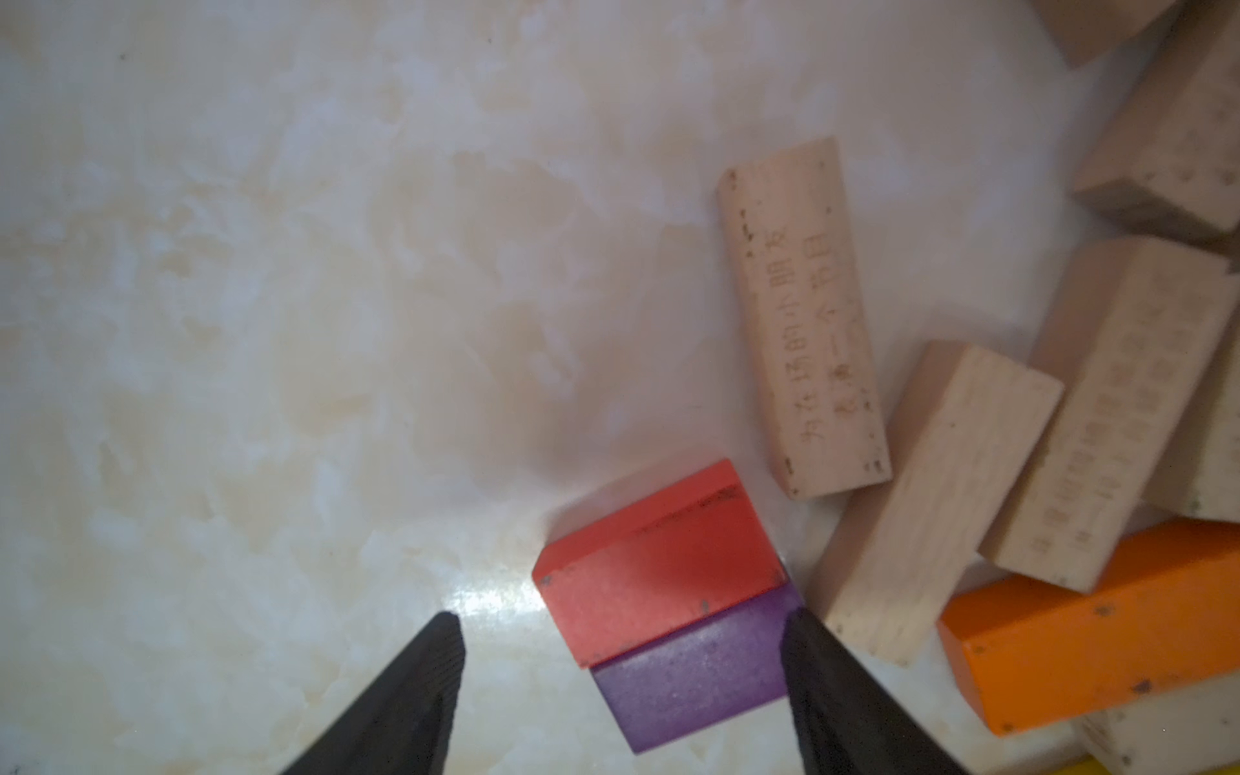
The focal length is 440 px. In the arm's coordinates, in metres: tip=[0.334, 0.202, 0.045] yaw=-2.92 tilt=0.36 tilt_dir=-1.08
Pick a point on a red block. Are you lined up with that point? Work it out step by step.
Red block: at (651, 557)
Spot straight below the gripper: (625, 584)
Error right in the image: about 0.007 m
Error up in the image: about 0.007 m
Image right, in the arm's axes = (cos(yaw), sin(yaw)) = (cos(-2.92), sin(-2.92)) = (-0.976, -0.220)
Image up, in the arm's axes = (-sin(yaw), cos(yaw)) = (0.220, -0.976)
Move = error right * image right + error up * image up = 0.007 * (-0.976, -0.220) + 0.007 * (0.220, -0.976) = (-0.005, -0.008) m
New position = tip + move = (0.334, 0.202) + (-0.005, -0.008) = (0.329, 0.194) m
Length of the move = sqrt((-0.005)^2 + (-0.008)^2) = 0.009 m
Lined up (within 0.02 m)? 0.009 < 0.02, so yes
